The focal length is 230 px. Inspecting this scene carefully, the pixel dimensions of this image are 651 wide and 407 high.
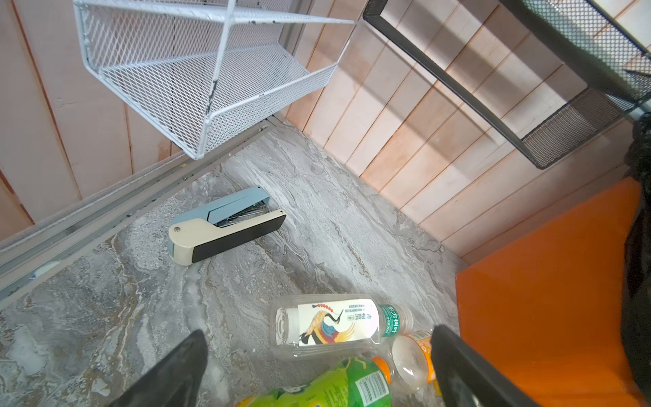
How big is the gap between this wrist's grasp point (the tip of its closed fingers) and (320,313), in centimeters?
16.8

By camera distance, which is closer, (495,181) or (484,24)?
(484,24)

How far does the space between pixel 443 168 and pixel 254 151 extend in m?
0.421

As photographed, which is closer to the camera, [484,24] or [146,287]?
[146,287]

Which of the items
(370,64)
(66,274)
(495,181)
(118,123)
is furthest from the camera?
(495,181)

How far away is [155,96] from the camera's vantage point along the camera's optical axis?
21.8cm

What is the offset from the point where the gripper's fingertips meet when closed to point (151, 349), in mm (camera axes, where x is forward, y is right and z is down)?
(127, -162, 76)

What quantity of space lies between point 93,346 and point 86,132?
214 mm

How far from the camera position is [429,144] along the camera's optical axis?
1.669 feet

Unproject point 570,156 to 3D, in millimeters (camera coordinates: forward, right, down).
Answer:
(433, 479, -97)

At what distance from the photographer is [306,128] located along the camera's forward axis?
0.590 metres

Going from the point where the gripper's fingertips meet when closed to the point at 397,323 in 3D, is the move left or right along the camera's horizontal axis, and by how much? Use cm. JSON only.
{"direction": "right", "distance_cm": 10.9}

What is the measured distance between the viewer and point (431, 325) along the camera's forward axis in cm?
41.3

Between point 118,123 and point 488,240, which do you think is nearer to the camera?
point 118,123

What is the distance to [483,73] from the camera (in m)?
0.416

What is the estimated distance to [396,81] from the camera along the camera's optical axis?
469 mm

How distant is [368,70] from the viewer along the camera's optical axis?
47.6 cm

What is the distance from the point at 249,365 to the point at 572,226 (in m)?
0.509

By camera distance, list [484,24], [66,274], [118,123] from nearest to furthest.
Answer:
1. [66,274]
2. [118,123]
3. [484,24]

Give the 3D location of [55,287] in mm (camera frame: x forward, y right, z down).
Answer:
(214, -249, 68)

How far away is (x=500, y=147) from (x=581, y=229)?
0.189 m

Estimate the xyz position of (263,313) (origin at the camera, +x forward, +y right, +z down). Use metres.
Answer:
(0.288, -0.069, 0.122)

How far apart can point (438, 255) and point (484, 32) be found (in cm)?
41.5

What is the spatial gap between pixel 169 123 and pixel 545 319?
1.721 feet

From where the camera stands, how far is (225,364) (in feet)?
0.795

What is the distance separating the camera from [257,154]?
1.455ft

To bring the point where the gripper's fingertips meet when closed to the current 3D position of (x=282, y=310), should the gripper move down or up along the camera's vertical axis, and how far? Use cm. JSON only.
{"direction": "down", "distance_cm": 5.5}
